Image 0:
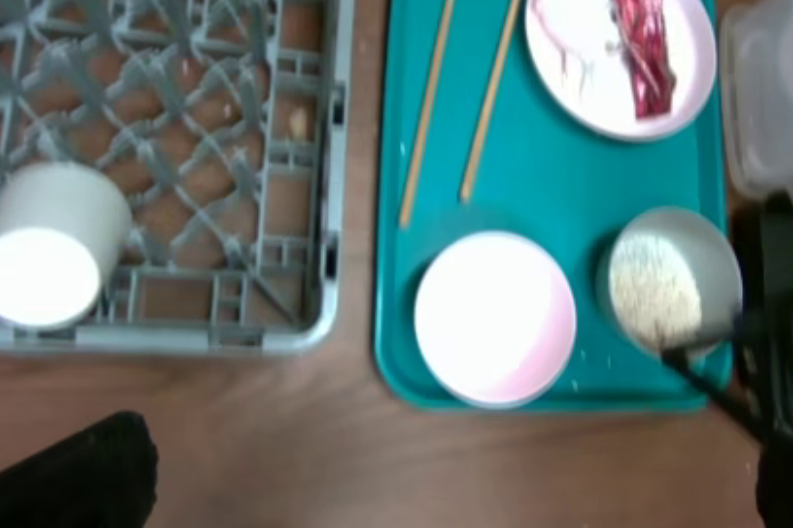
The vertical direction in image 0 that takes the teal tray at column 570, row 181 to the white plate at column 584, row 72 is up.
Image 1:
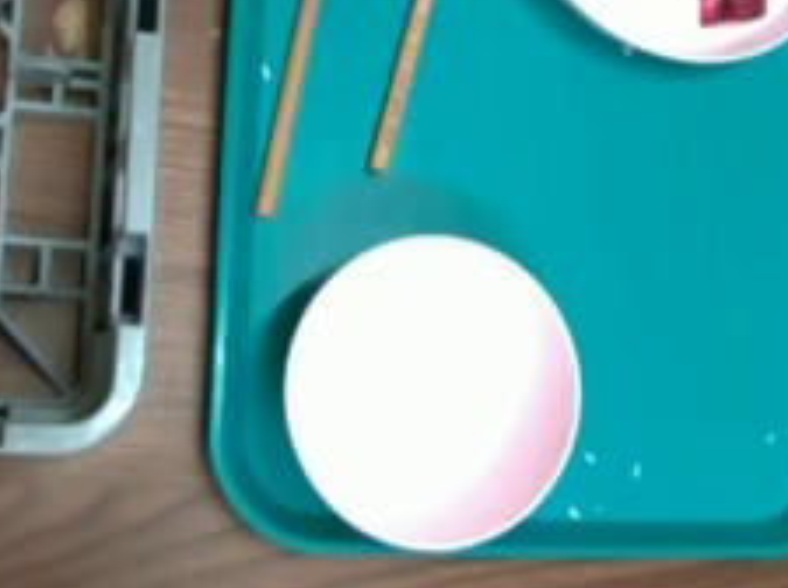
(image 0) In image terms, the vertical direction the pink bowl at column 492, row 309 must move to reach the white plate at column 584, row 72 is up.
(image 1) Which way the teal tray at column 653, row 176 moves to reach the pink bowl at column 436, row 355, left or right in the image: left.
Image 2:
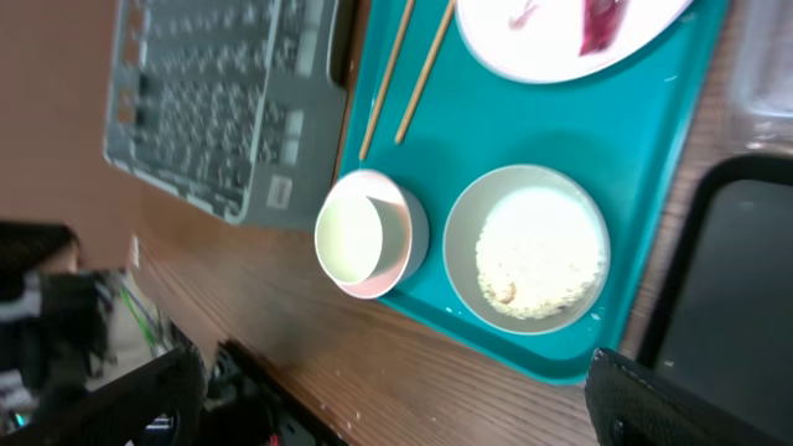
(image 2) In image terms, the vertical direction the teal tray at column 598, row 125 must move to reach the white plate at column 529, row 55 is up.
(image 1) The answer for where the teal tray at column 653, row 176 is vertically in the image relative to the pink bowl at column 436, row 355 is up.
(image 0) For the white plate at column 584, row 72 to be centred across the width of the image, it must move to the left.
